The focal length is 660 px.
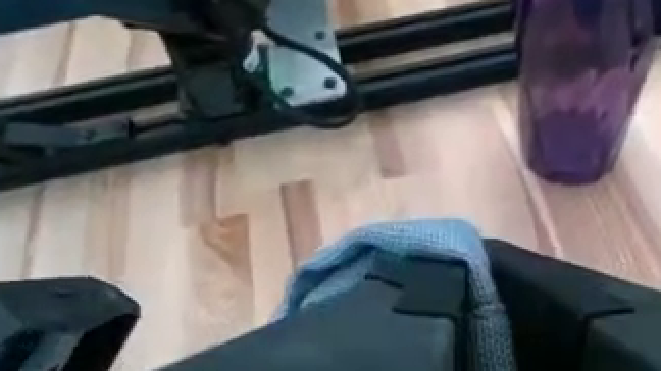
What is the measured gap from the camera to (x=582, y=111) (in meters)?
0.35

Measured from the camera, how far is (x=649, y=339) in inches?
2.29

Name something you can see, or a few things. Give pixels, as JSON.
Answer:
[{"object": "cloth", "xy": [425, 237]}]

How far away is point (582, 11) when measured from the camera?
304 millimetres

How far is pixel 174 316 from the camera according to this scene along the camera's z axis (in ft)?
1.29

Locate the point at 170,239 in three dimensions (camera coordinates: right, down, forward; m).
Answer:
(-0.098, 0.033, 0.430)

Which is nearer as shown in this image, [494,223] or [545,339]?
[545,339]

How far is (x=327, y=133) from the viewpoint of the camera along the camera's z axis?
46.5 centimetres

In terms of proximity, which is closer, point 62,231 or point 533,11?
point 533,11

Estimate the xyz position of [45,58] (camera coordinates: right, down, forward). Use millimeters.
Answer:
(-235, -107, 578)

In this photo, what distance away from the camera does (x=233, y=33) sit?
0.41 m

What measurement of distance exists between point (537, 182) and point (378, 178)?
102mm

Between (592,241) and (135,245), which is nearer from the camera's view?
(592,241)

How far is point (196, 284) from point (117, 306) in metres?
0.20

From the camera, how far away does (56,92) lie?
19.96 inches

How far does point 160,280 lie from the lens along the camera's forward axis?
41.2 cm

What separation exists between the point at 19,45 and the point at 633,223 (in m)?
0.52
